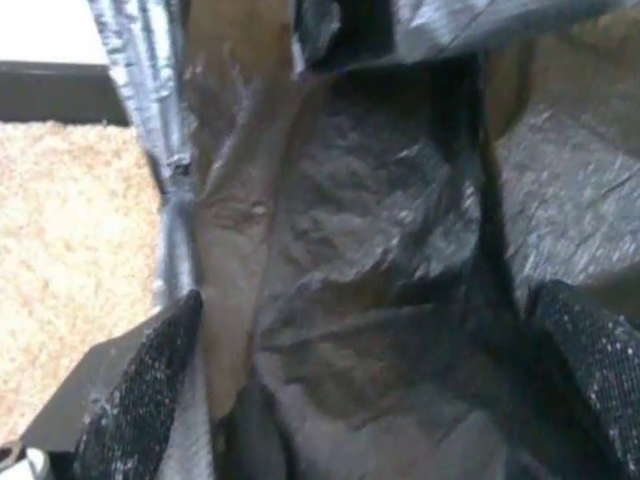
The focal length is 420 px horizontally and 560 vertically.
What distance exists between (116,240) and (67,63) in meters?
0.13

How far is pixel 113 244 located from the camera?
1.296 ft

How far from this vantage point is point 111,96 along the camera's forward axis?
42.9cm

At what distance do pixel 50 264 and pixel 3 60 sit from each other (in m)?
0.15

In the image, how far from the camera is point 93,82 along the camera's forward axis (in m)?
0.42

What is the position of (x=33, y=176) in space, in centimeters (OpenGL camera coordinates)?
(-27.2, 4.5, -41.0)

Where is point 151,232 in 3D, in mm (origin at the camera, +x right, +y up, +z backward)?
(-160, 5, -406)

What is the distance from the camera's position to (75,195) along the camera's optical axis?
40.8 centimetres

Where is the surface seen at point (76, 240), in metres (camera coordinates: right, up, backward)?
(-0.222, -0.001, -0.391)

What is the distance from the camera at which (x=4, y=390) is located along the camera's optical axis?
334 millimetres

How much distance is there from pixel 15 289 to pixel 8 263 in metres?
0.02

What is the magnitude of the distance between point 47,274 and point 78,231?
0.127ft

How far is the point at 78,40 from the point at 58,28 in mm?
17

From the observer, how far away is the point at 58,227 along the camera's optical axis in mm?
394

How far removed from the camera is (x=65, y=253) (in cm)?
38.5

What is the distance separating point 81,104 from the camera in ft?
1.41

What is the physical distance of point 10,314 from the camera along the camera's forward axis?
14.06 inches

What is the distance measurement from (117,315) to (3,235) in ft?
0.39
